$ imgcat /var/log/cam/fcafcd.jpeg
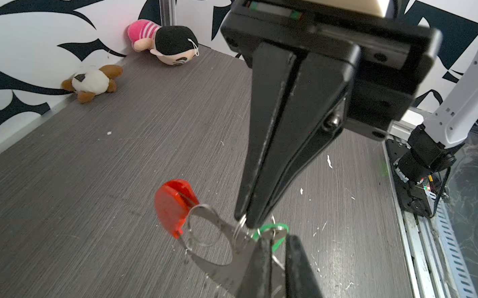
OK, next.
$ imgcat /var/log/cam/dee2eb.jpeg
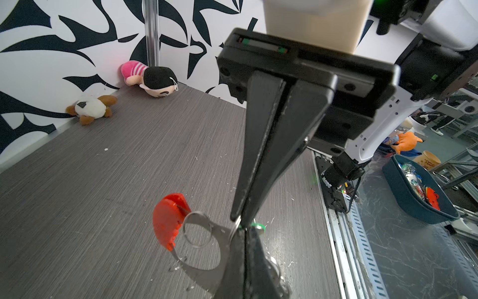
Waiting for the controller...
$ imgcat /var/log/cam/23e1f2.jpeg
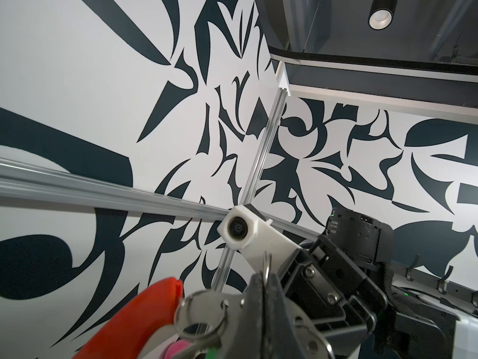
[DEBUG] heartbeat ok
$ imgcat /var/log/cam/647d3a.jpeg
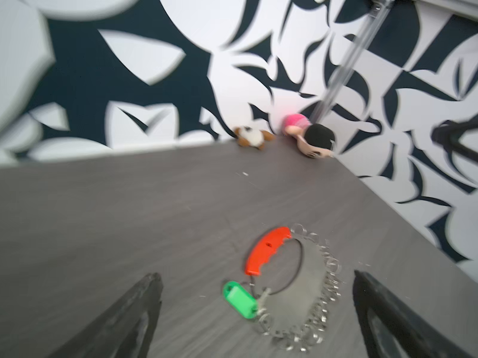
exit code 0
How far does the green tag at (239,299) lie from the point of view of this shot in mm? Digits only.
264
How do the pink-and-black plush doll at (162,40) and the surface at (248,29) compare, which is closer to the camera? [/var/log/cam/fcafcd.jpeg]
surface at (248,29)
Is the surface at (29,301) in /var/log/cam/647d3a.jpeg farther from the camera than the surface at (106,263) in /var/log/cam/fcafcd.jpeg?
no
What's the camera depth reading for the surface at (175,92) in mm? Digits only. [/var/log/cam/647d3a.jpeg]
401
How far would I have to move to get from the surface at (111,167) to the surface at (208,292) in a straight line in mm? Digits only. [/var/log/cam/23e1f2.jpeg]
295
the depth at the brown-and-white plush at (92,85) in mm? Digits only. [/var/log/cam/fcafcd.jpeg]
515
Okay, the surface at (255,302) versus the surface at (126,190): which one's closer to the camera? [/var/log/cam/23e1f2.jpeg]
surface at (255,302)
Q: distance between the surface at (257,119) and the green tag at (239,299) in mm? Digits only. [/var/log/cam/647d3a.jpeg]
451
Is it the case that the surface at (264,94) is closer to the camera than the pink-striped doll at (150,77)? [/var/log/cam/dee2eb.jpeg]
yes
